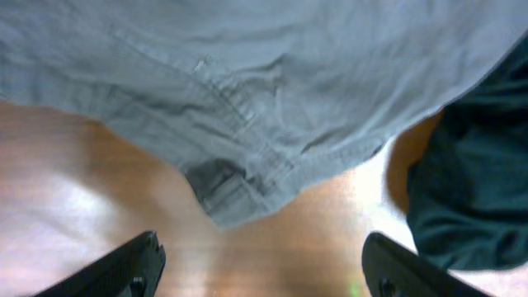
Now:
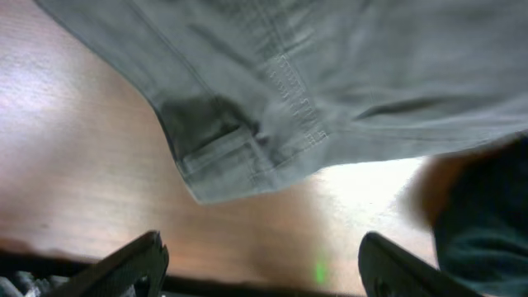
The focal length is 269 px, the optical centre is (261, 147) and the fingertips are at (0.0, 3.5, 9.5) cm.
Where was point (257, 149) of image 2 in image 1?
[248, 186]
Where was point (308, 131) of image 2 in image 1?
[278, 167]
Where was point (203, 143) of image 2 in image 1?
[213, 188]
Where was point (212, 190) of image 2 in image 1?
[225, 218]
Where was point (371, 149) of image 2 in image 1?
[321, 170]
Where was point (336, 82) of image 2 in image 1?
[280, 134]
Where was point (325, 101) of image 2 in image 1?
[279, 146]
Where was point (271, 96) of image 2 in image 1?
[247, 152]
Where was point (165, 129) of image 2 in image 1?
[191, 185]
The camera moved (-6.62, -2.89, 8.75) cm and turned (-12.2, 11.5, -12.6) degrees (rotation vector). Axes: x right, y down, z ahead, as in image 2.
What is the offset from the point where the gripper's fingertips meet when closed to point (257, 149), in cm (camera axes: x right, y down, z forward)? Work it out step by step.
Same point in image 1: (248, 186)
Lens distortion: small
Corrected for the turn = (248, 186) rotated by (12.2, -11.5, 12.6) degrees = (191, 119)
Parallax in x = 191 − 257 = -66 px
Pixels from centre = 191 − 261 = -70 px
Depth = (focal length × move right − pixels from centre × move ahead) / parallax = (269 × (-6.62) − (-70) × 8.75) / (-66) = (-1780.78 − (-612.5)) / (-66) = -1168.28 / (-66) = 17.7 cm
Right of the camera = (x − centre x) × depth / focal length = (257 − 261) × 17.7 / 269 = -0.3 cm
Down from the camera = (y − centre y) × depth / focal length = (149 − 147) × 17.7 / 269 = 0.1 cm
From the fingertips = (right, down, depth) − fingertips = (-0.3, 0.1, 17.7) − (0.0, 3.5, 9.5) = (-0.3, -3.4, 8.2) cm
Between the fingers? no
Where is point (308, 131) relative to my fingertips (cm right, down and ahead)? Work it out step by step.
Same point in image 1: (278, 167)
Lens distortion: small
Corrected for the turn = (278, 167) rotated by (12.2, -11.5, 12.6) degrees = (225, 107)
Parallax in x = 225 − 308 = -83 px
Pixels from centre = 225 − 261 = -36 px
Depth = (focal length × move right − pixels from centre × move ahead) / parallax = (269 × (-6.62) − (-36) × 8.75) / (-83) = (-1780.78 − (-315)) / (-83) = -1465.78 / (-83) = 17.7 cm
Right of the camera = (x − centre x) × depth / focal length = (308 − 261) × 17.7 / 269 = 3.1 cm
Down from the camera = (y − centre y) × depth / focal length = (131 − 147) × 17.7 / 269 = -1.1 cm
From the fingertips = (right, down, depth) − fingertips = (3.1, -1.1, 17.7) − (0.0, 3.5, 9.5) = (3.1, -4.6, 8.2) cm
Between the fingers? no
